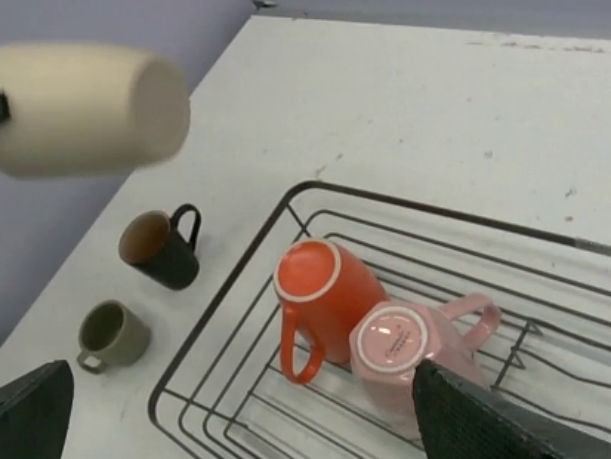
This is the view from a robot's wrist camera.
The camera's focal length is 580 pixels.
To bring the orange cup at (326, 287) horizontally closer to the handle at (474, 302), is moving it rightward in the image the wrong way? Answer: no
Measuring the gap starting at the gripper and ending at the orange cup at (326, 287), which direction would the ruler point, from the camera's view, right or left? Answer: right
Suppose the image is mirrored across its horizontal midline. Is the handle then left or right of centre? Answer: right
